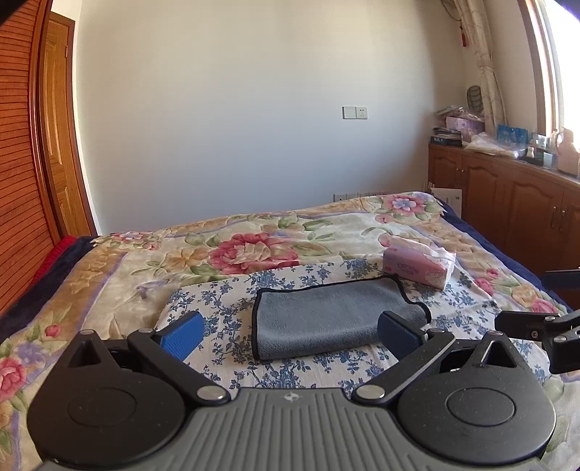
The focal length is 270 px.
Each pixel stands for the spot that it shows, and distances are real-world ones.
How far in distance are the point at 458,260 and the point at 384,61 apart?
1568 millimetres

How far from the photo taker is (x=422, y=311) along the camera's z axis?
40.4 centimetres

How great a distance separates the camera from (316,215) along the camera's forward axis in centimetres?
100.7

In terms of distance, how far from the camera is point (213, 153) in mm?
1609

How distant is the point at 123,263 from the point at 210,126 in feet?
3.767

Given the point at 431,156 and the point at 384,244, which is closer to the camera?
the point at 384,244

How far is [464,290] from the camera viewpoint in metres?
0.505

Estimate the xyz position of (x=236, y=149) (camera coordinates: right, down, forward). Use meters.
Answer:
(-0.359, -0.651, 1.621)

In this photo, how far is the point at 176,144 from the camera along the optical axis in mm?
1544

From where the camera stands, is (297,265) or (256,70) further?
(256,70)

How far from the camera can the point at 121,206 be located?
5.409 ft

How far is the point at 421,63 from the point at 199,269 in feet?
6.596

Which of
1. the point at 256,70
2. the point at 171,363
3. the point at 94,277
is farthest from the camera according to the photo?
the point at 256,70

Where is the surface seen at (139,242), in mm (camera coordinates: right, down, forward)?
(-579, -32, 909)

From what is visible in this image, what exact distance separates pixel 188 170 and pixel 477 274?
5.499 ft

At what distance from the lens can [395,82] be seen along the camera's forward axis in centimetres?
152.3

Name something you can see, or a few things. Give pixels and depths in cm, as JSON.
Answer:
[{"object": "blue-flowered cloth", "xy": [217, 308], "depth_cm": 53.5}, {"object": "pink tissue box", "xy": [417, 266], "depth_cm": 53.9}, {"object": "grey towel", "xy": [333, 315], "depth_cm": 47.6}]

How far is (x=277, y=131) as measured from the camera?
1.606 meters
